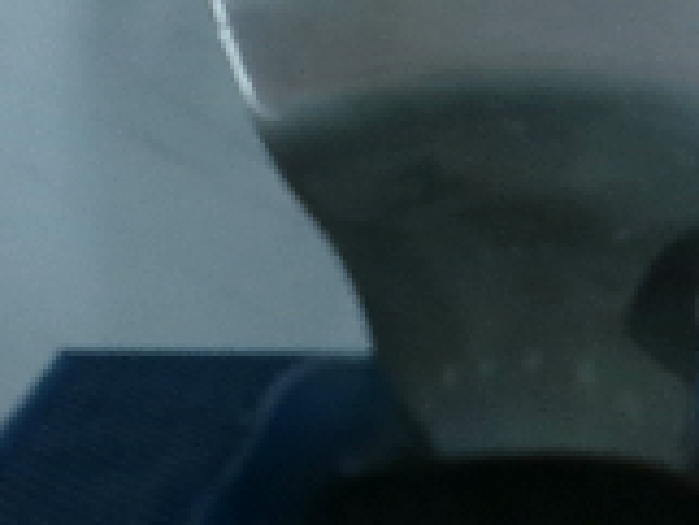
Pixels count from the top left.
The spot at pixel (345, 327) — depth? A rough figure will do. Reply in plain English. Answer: From the lens, the spot at pixel (345, 327) is about 6 inches away.
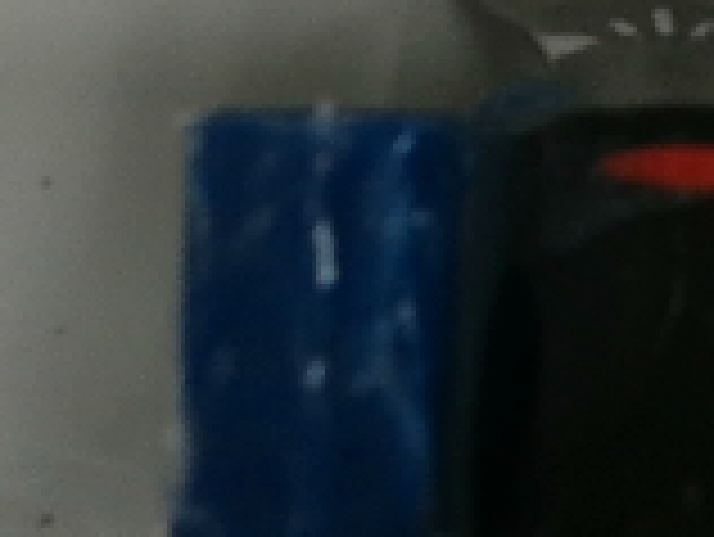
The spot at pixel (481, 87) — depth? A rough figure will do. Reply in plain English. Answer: From the lens, the spot at pixel (481, 87) is about 4 inches away.
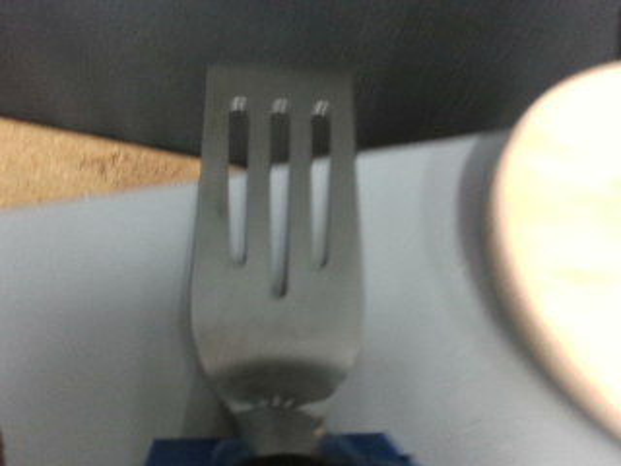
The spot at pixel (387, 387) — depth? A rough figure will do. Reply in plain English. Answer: From the lens, the spot at pixel (387, 387) is about 6 inches away.
